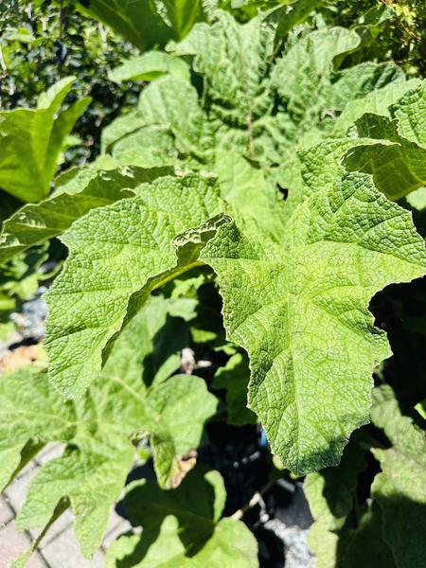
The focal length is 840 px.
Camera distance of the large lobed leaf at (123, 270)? 0.758 meters
